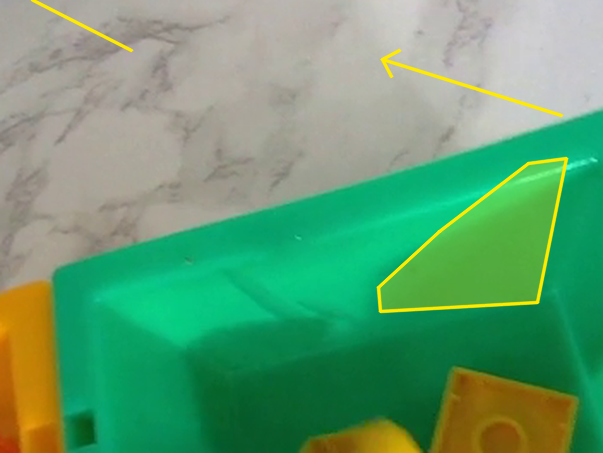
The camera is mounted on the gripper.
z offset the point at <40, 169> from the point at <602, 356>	99mm.
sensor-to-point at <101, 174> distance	248mm.
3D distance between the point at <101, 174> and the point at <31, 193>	29mm.
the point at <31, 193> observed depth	253mm.
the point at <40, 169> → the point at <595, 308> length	199mm.
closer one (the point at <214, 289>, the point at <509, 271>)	The point at <214, 289>.
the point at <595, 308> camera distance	154mm.
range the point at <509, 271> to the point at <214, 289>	75mm.
